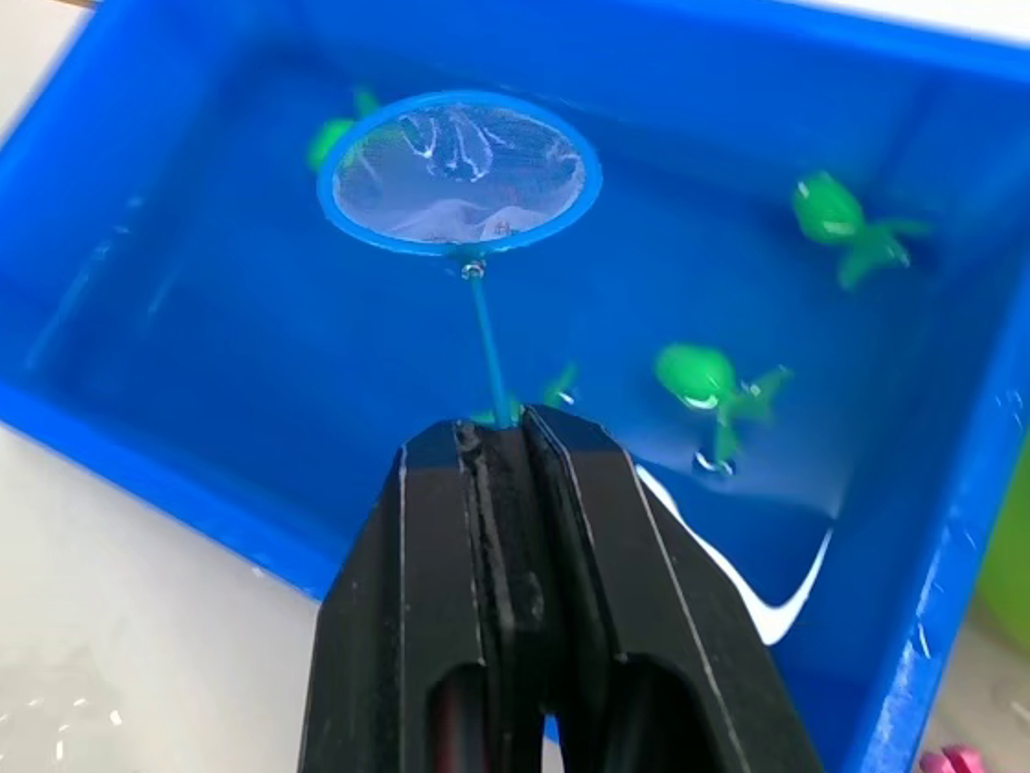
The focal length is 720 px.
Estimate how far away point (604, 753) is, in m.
0.061
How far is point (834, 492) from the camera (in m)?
0.189
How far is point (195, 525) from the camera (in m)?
0.175
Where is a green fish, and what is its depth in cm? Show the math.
Location: (832, 218)
Edges: (794, 210), (901, 264)
Span in pixels = √((901 - 794)² + (264 - 210)²) = 120 px
True span ≈ 3.4 cm
Distance from the camera = focal length · true span / span in pixels = 720 · 3.4 / 120 = 20.4 cm
